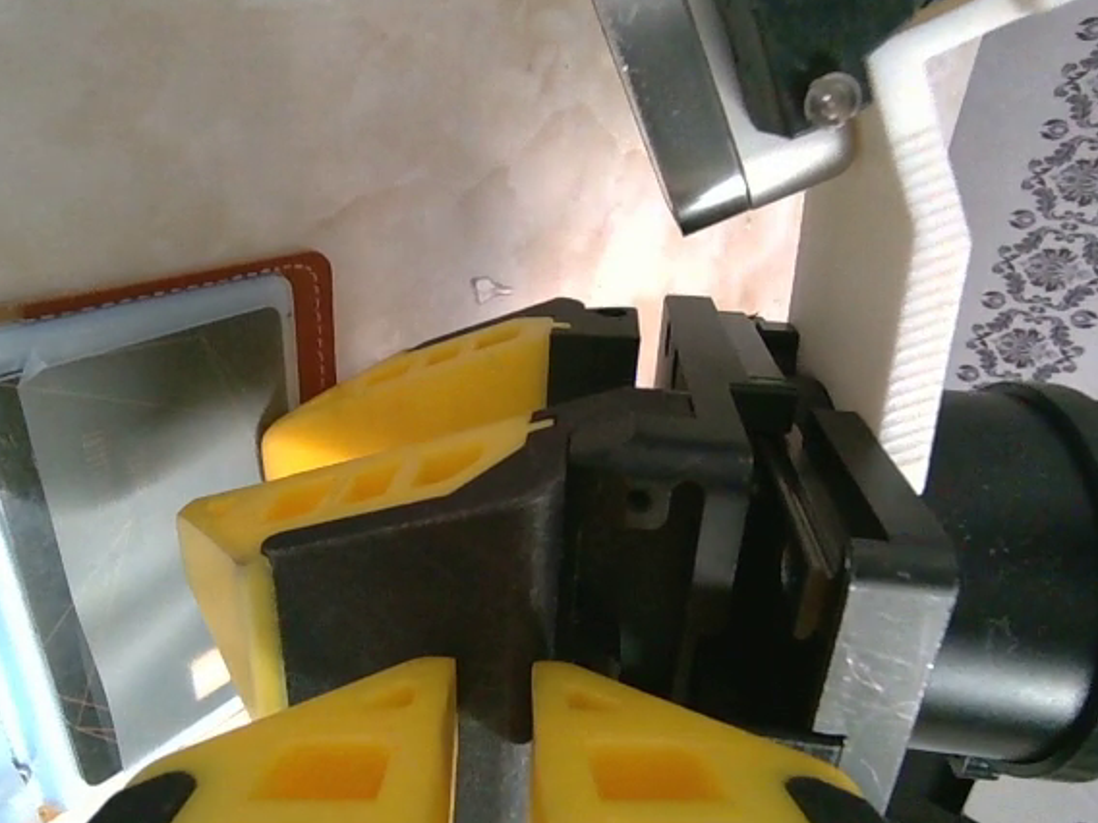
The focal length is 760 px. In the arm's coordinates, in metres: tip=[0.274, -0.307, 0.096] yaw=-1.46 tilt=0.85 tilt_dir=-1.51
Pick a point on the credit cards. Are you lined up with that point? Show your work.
Credit cards: at (149, 509)
Where the gripper would land if lowered straight down: (488, 695)
Offset right in the image ~ -0.007 m
Offset up in the image ~ -0.004 m
Image right, in the arm's axes = (cos(yaw), sin(yaw)) = (cos(-1.46), sin(-1.46)) = (0.111, -0.994)
Image up, in the arm's axes = (-sin(yaw), cos(yaw)) = (0.994, 0.111)
Move = offset right * image right + offset up * image up = -0.007 * (0.111, -0.994) + (-0.004) * (0.994, 0.111) = (-0.005, 0.007) m
Goal = tip + move = (0.274, -0.307) + (-0.005, 0.007) = (0.269, -0.300) m
Distance to move = sqrt((-0.005)**2 + 0.007**2) = 0.009 m
Lined up (within 0.02 m)? 0.009 < 0.02, so yes
